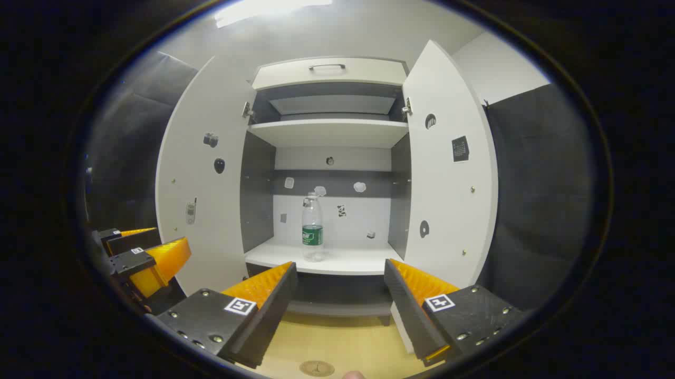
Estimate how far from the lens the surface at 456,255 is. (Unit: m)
0.202
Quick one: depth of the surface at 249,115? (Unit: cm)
41.2
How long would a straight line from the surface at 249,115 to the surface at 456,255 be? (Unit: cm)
63.2
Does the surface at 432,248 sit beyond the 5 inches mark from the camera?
Yep.
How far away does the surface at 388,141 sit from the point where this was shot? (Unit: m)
0.598
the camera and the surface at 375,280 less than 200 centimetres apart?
Yep.
